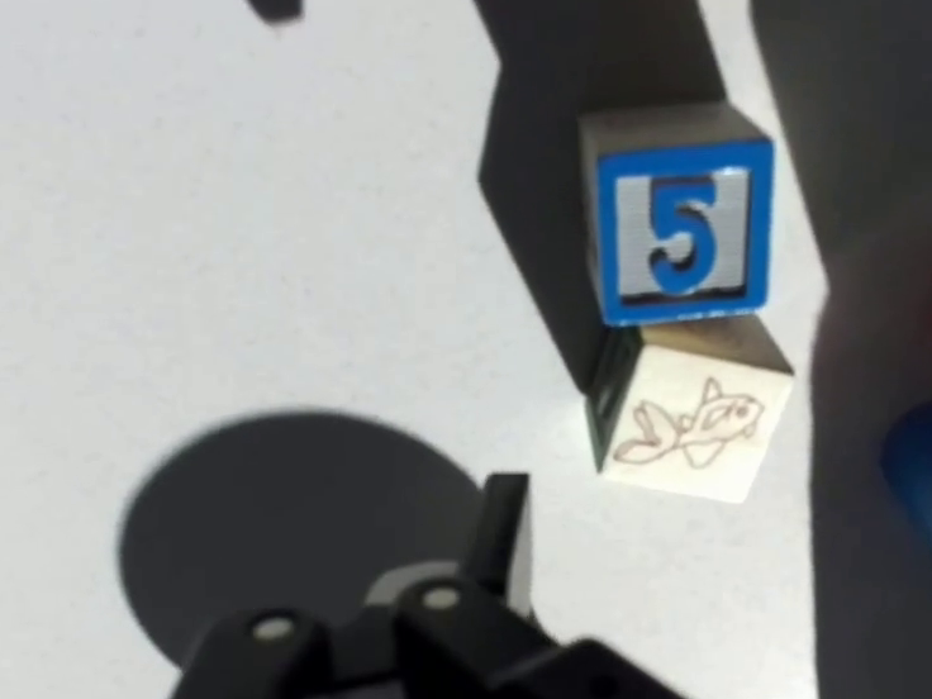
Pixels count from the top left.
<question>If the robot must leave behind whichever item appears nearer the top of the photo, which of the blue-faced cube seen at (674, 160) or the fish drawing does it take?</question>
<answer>the fish drawing</answer>
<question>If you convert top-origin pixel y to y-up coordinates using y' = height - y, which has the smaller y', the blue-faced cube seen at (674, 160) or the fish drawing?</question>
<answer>the fish drawing</answer>
